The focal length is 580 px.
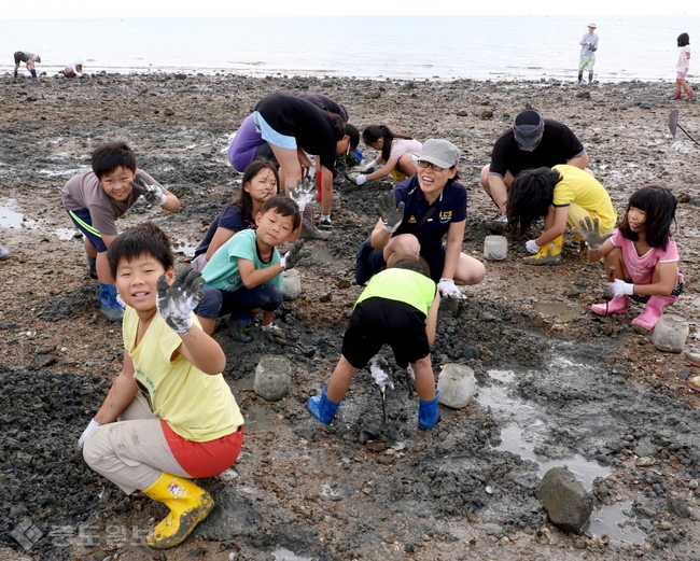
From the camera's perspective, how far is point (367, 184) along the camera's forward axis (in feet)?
21.7

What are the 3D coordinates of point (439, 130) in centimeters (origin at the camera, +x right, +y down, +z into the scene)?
(145, -242, 944)

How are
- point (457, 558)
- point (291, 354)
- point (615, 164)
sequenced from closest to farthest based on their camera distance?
1. point (457, 558)
2. point (291, 354)
3. point (615, 164)

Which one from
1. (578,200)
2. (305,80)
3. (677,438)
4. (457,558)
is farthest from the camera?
(305,80)

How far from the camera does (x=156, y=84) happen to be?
1516 centimetres

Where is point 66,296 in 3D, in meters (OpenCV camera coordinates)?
(-1.97, 0.11, 4.05)

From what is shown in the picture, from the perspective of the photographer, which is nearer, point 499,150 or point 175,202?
point 175,202

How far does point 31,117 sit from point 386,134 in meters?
6.97

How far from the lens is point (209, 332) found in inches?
132

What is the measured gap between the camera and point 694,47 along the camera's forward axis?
30.6 metres

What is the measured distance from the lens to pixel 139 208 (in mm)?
5793

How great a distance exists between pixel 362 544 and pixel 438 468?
0.55 meters

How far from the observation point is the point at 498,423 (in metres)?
2.94

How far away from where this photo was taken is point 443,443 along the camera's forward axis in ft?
9.06

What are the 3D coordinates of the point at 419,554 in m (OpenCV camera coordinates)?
(0.26, 1.02, 2.18)

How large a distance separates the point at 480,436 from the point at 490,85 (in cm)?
1441

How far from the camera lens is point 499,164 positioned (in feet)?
17.4

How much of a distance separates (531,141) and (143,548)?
4.27 m

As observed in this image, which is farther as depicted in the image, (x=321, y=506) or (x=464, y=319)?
(x=464, y=319)

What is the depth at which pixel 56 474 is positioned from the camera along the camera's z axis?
2418mm

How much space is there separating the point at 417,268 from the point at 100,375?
1806mm

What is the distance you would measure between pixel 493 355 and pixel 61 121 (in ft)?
28.6
